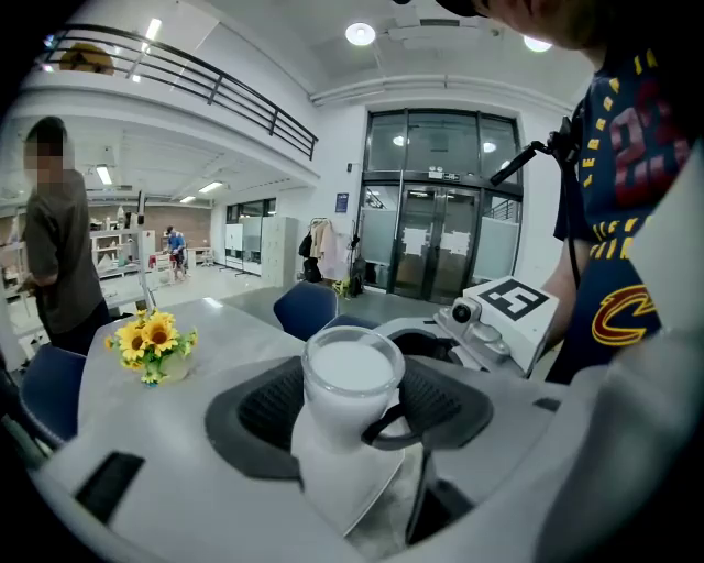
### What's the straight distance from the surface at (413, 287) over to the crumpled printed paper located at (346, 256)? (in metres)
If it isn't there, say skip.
skip

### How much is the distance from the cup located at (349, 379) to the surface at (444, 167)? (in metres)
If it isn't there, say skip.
Approximately 4.15 m.

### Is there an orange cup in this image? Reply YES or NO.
NO.

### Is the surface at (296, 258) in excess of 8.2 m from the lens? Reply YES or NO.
NO.

